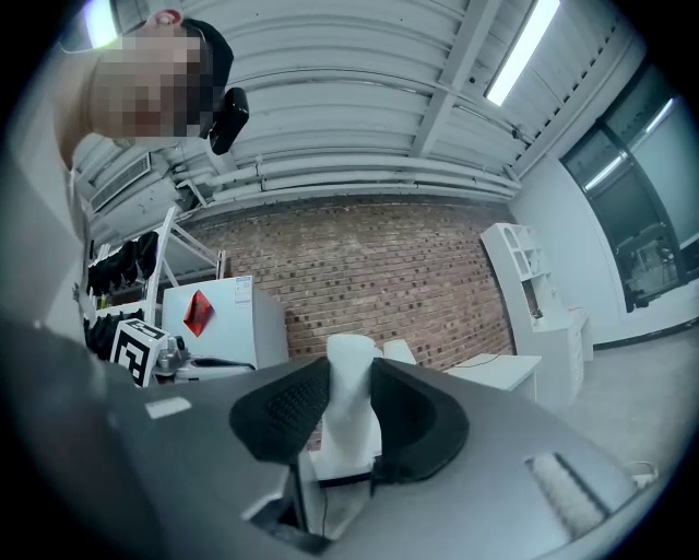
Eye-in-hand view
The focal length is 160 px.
Could you figure out which of the spot at (x=458, y=191) and the spot at (x=404, y=279) is farther away? Reply in plain English. In terms of distance to the camera, between the spot at (x=458, y=191) and the spot at (x=404, y=279) the larger belongs to the spot at (x=458, y=191).
How far into the scene is the spot at (x=330, y=184), counting from the camera? Reply in plain English. From the viewpoint of this photo, the spot at (x=330, y=184) is 4.6 feet away.
What's the depth of the spot at (x=452, y=207) in this frame? Reply in plain English. Measured from the camera, the spot at (x=452, y=207) is 5.6 feet away.
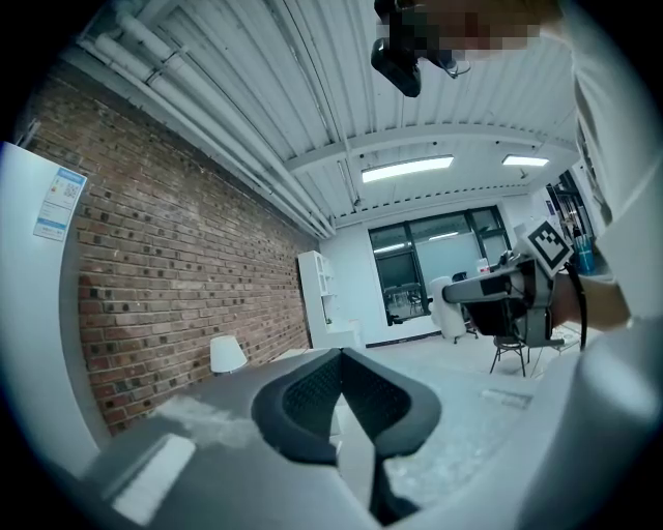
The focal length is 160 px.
Could you figure out which of the spot at (x=348, y=332) and the spot at (x=225, y=339) is farther away? Reply in plain English. In terms of distance to the camera, between the spot at (x=348, y=332) and the spot at (x=225, y=339) the larger belongs to the spot at (x=348, y=332).
How far into the scene is the spot at (x=223, y=264), counting from the camera? Reply in plain English. From the viewpoint of this photo, the spot at (x=223, y=264) is 3.4 feet away.
What's the depth of the spot at (x=416, y=319) in this frame? Reply in plain English. Measured from the camera, the spot at (x=416, y=319) is 9.1 feet away.
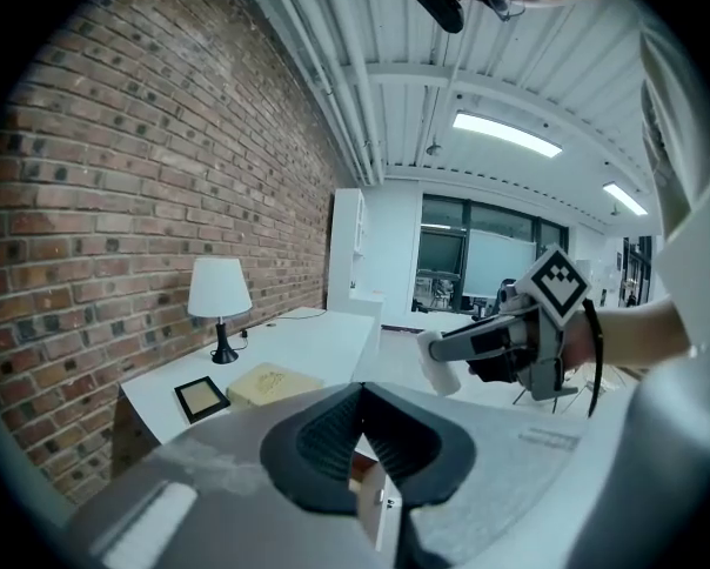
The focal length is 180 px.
Could you figure out which of the spot at (x=353, y=187) and the spot at (x=254, y=187) is farther away? Reply in plain English. In terms of distance to the camera, between the spot at (x=353, y=187) and the spot at (x=254, y=187) the larger belongs to the spot at (x=353, y=187).
How far into the scene is the spot at (x=215, y=303), counting from the camera? Reply in plain English. From the viewpoint of this photo, the spot at (x=215, y=303) is 1.4 feet away.
What's the depth of the spot at (x=384, y=241) in this frame? Reply in plain English. Measured from the camera, the spot at (x=384, y=241) is 9.1 feet away.
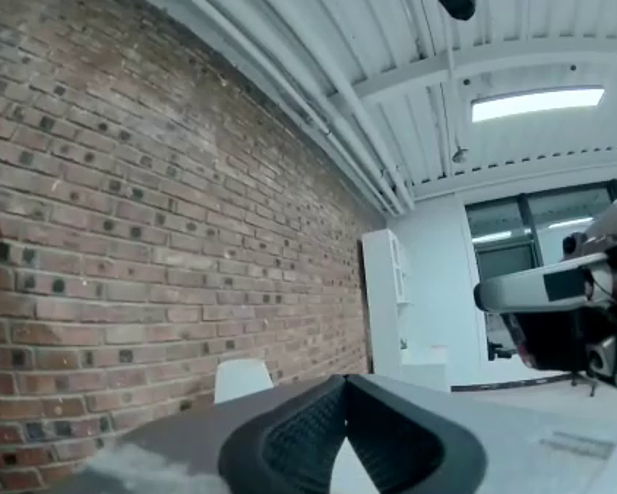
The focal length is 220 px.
Could you figure out which of the spot at (x=360, y=127) and the spot at (x=522, y=301) is farther away? Reply in plain English. In terms of distance to the camera, between the spot at (x=360, y=127) and the spot at (x=522, y=301) the larger belongs to the spot at (x=360, y=127).
How far into the scene is the spot at (x=146, y=231), counting from the camera? Reply in plain English. From the viewpoint of this photo, the spot at (x=146, y=231) is 2.0 feet away.
What's the depth of the spot at (x=404, y=95) in this frame? Reply in plain English. Measured from the camera, the spot at (x=404, y=95) is 5.0 feet away.
